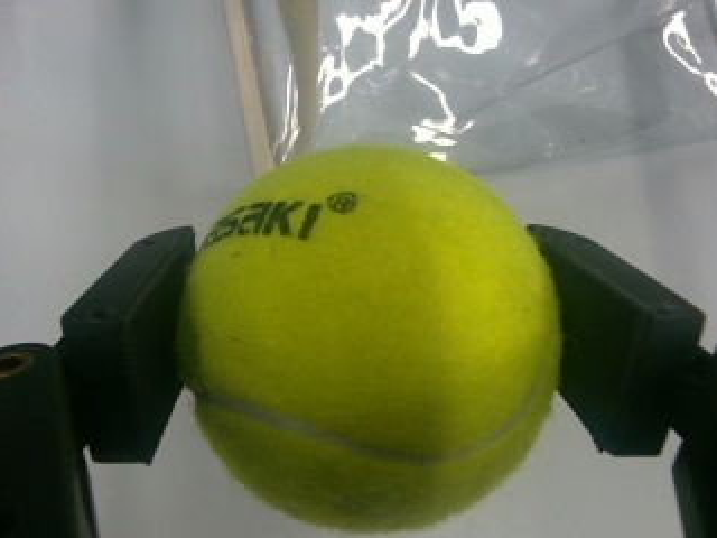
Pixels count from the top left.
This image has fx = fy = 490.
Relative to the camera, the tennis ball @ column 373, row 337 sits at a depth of 6.8 cm.
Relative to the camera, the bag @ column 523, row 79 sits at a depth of 24.9 cm.
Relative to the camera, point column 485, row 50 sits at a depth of 25.1 cm.
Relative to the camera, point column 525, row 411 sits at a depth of 7.5 cm.
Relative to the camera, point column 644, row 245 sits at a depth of 24.4 cm.
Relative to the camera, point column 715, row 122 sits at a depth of 25.0 cm.
